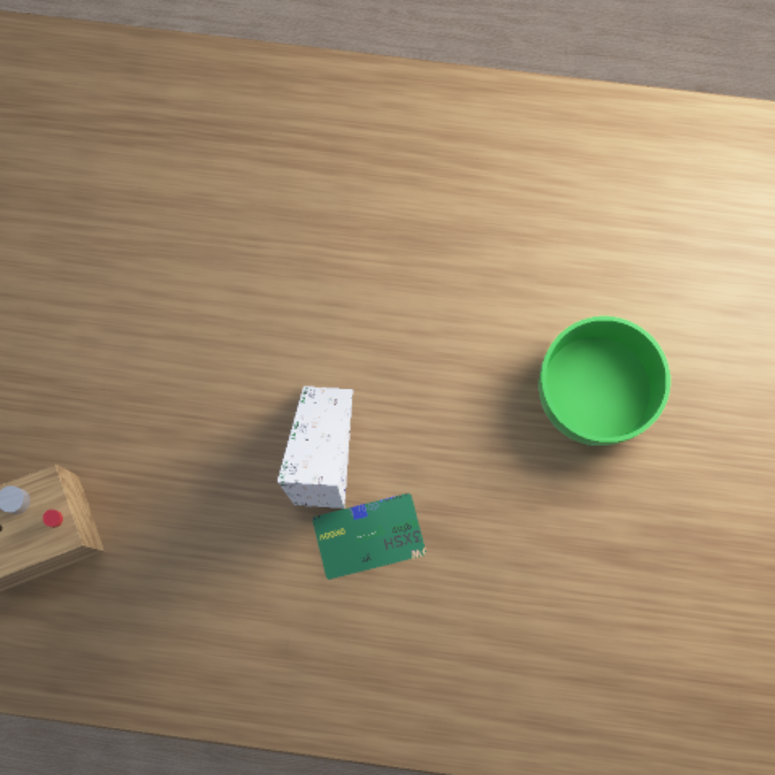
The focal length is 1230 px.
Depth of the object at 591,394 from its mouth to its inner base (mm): 45 millimeters
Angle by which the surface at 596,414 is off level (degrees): 0°
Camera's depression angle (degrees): 79°
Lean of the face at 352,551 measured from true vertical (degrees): 90°
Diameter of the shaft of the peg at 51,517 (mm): 13 millimeters
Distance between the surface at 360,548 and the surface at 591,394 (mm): 235 millimeters
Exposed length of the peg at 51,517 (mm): 11 millimeters
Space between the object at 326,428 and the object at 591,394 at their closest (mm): 157 millimeters
